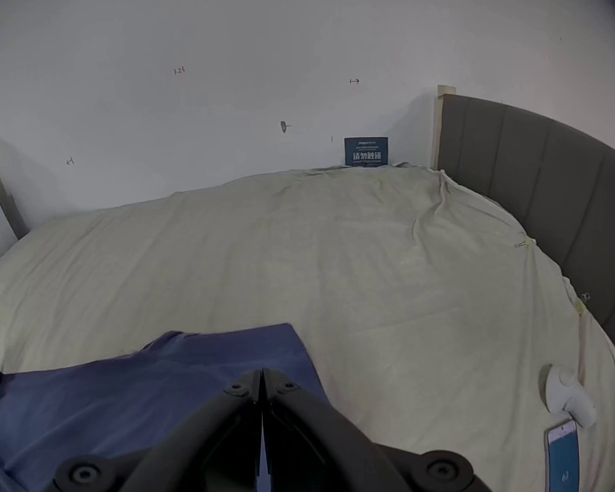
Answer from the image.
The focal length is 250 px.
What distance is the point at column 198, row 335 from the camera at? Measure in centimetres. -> 30.1 cm.
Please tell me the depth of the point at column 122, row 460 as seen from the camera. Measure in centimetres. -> 3.6 cm.
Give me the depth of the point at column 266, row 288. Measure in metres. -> 0.402 m.
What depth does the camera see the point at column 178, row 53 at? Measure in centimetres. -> 64.0 cm.
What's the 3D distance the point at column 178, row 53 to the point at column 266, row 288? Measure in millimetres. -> 880 mm.
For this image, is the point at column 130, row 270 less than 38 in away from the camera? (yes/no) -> Yes.
